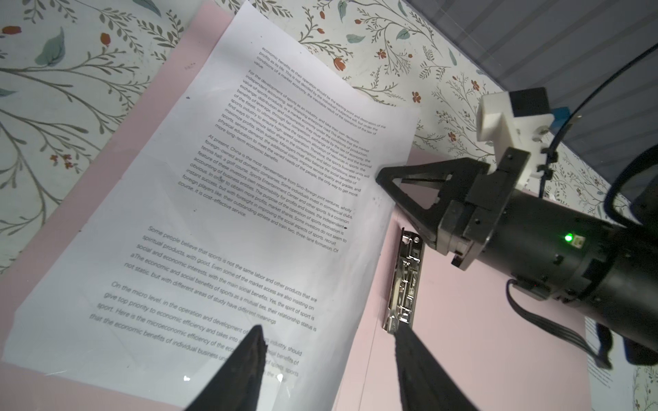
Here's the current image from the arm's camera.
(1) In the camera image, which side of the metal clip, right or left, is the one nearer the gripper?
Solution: left
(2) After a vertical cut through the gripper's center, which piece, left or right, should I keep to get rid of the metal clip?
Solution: left
